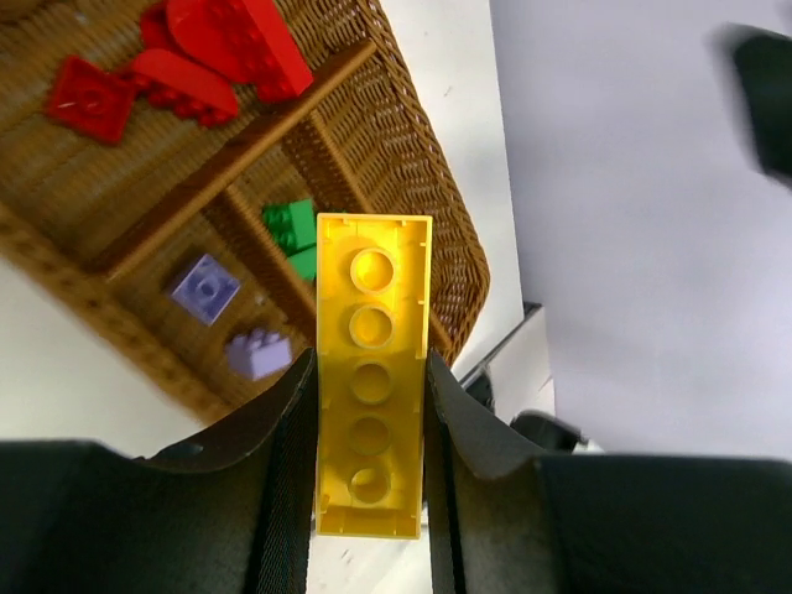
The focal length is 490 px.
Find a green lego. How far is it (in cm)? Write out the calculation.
Position in the image: (290, 223)
Opposite edges: (286, 205), (295, 253)
Span in pixels = sqrt((295 - 286)**2 + (253 - 205)**2) = 49 px
True span ~ 3.4 cm
Depth = focal length * true span / span in pixels = 490 * 3.4 / 49 = 34.0 cm
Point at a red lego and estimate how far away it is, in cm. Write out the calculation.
Position in the image: (92, 99)
Opposite edges: (79, 130), (104, 73)
Span in pixels = sqrt((104 - 79)**2 + (130 - 73)**2) = 62 px
True span ~ 3.3 cm
Depth = focal length * true span / span in pixels = 490 * 3.3 / 62 = 26.1 cm
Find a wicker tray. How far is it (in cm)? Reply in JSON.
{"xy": [103, 223], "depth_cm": 27.6}
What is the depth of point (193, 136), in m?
0.311
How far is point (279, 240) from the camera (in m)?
0.343
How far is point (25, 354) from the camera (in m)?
0.257
